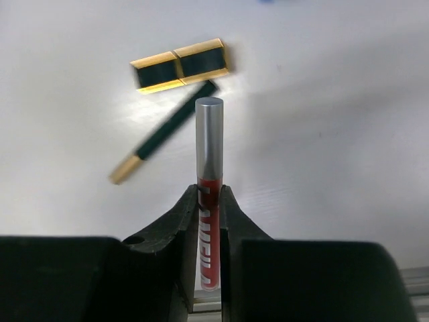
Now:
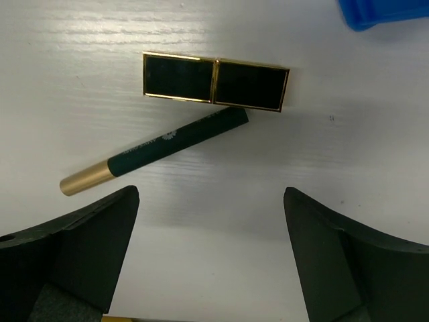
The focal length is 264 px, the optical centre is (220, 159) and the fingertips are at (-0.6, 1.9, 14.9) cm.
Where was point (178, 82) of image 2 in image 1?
[158, 77]
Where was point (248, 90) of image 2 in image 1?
[201, 65]
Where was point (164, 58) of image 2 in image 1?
[147, 65]
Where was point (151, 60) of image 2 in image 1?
[140, 70]
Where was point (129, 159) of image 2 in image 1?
[148, 144]
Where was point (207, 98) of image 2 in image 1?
[178, 79]
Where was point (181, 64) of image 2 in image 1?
[157, 66]
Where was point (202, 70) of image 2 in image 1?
[170, 64]
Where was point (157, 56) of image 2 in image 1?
[142, 66]
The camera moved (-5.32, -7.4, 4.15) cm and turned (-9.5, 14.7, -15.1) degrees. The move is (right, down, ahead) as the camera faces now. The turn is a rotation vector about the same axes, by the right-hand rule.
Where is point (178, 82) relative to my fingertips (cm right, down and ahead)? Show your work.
Same point in image 1: (158, 77)
Lens distortion: small
Corrected for the turn = (158, 77) rotated by (9.5, -14.7, 15.1) degrees = (108, -10)
Disparity in y = -10 - 82 = -92 px
Pixels from centre = -10 - 159 = -169 px
Depth = (focal length * move down - pixels from centre * move ahead) / disparity = (264 * (-7.4) - (-169) * 4.15) / (-92) = (-1953.6 - (-701.35)) / (-92) = -1252.25 / (-92) = 13.6 cm
Right of the camera = (x - centre x) * depth / focal length = (178 - 220) * 13.6 / 264 = -2.2 cm
Down from the camera = (y - centre y) * depth / focal length = (82 - 159) * 13.6 / 264 = -4.0 cm
Offset = (right, down, depth) - fingertips = (-2.2, -4.0, 13.6) - (-0.6, 1.9, 14.9) = (-1.6, -5.9, -1.3) cm
Is that point where the fingertips would close? no
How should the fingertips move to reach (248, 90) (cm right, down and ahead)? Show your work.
Same point in image 1: (201, 65)
Lens distortion: small
Corrected for the turn = (201, 65) rotated by (9.5, -14.7, 15.1) degrees = (162, -5)
Disparity in y = -5 - 90 = -95 px
Pixels from centre = -5 - 159 = -164 px
Depth = (focal length * move down - pixels from centre * move ahead) / disparity = (264 * (-7.4) - (-164) * 4.15) / (-95) = (-1953.6 - (-680.6)) / (-95) = -1273 / (-95) = 13.4 cm
Right of the camera = (x - centre x) * depth / focal length = (248 - 220) * 13.4 / 264 = 1.4 cm
Down from the camera = (y - centre y) * depth / focal length = (90 - 159) * 13.4 / 264 = -3.5 cm
Offset = (right, down, depth) - fingertips = (1.4, -3.5, 13.4) - (-0.6, 1.9, 14.9) = (2.0, -5.4, -1.5) cm
Is that point where the fingertips would close? no
